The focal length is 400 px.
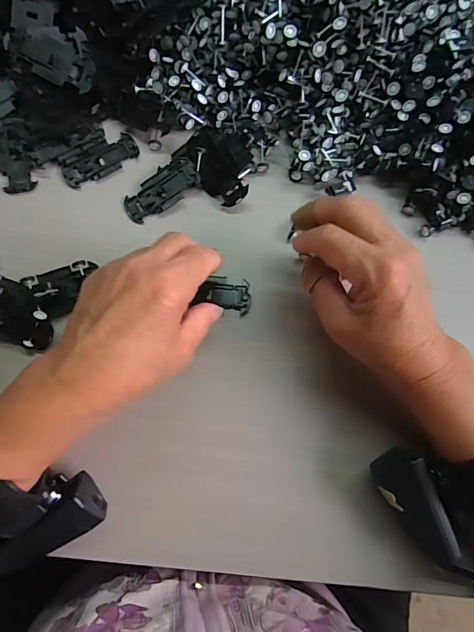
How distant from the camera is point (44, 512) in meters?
0.234

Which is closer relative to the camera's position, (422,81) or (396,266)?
(396,266)

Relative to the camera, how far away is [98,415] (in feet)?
0.679

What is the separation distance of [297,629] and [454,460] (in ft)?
0.471

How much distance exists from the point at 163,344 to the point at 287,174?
20.6 centimetres

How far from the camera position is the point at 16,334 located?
0.282 m

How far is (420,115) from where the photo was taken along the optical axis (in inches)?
13.40

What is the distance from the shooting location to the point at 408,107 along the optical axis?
1.100 ft

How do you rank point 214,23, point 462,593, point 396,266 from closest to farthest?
point 396,266 → point 462,593 → point 214,23

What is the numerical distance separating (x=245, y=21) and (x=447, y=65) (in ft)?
0.542

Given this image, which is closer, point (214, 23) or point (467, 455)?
point (467, 455)

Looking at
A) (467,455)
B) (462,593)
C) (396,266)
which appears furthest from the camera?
(462,593)

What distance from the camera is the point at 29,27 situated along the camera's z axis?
30.8 centimetres

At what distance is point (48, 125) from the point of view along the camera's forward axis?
0.325 m

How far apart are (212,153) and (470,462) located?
284mm

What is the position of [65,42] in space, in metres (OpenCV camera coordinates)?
(-0.139, -0.221, 0.323)

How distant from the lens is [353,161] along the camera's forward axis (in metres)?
0.340

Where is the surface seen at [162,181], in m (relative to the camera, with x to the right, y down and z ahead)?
(-0.062, -0.110, 0.329)

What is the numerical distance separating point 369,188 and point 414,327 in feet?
0.513

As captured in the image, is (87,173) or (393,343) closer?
(393,343)

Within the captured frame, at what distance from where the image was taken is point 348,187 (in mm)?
342

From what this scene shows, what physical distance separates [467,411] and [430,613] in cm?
108.3

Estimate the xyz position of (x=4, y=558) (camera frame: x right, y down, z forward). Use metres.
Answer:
(-0.146, 0.152, 0.237)
